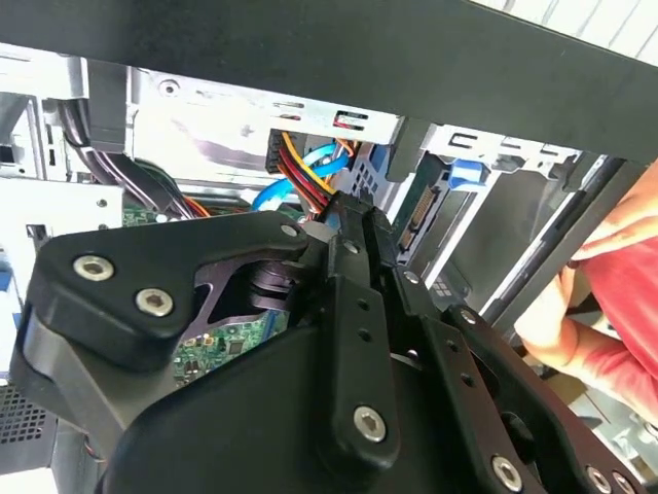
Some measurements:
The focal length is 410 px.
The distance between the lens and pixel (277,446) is 6.4cm.
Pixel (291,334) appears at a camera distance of 8.6cm.
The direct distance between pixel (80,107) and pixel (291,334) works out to 10.4cm.
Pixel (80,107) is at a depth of 12.8cm.
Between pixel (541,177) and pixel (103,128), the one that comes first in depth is pixel (103,128).
